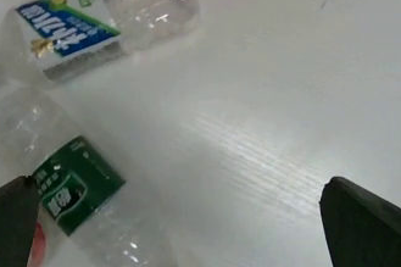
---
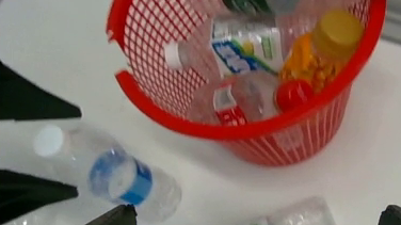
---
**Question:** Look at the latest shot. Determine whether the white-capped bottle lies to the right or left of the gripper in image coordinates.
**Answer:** left

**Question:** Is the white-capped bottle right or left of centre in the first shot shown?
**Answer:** left

